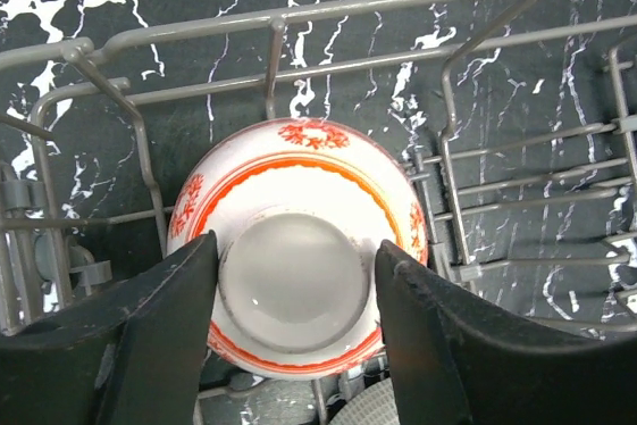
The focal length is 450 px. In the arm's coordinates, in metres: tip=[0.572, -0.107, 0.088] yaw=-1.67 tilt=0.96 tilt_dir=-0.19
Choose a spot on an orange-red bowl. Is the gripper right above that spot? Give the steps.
Orange-red bowl: at (296, 293)
Going straight down, the gripper lands at: (293, 250)
Offset right in the picture ≈ -0.001 m
Offset up in the picture ≈ -0.012 m
Picture right, in the arm's axes = (cos(yaw), sin(yaw)) = (cos(-1.67), sin(-1.67)) = (-0.099, -0.995)
Picture up, in the arm's axes = (-sin(yaw), cos(yaw)) = (0.995, -0.099)
Move = offset right * picture right + offset up * picture up = -0.001 * (-0.099, -0.995) + (-0.012) * (0.995, -0.099) = (-0.012, 0.002) m
New position = tip + move = (0.572, -0.107) + (-0.012, 0.002) = (0.560, -0.105) m
Distance to move = sqrt((-0.012)^2 + 0.002^2) = 0.012 m
Lined up (within 0.02 m)? 0.012 < 0.02, so yes
